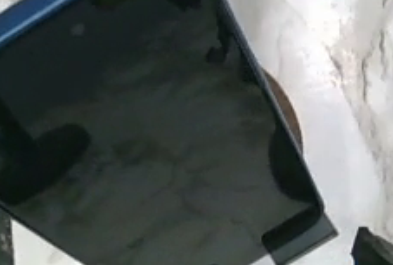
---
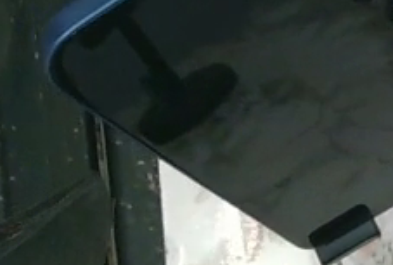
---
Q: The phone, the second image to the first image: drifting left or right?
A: left
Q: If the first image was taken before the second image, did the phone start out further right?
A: no
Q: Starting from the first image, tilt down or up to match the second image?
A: down
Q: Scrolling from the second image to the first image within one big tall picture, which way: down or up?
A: up
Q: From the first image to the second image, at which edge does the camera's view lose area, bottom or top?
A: top
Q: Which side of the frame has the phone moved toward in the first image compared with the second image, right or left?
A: left
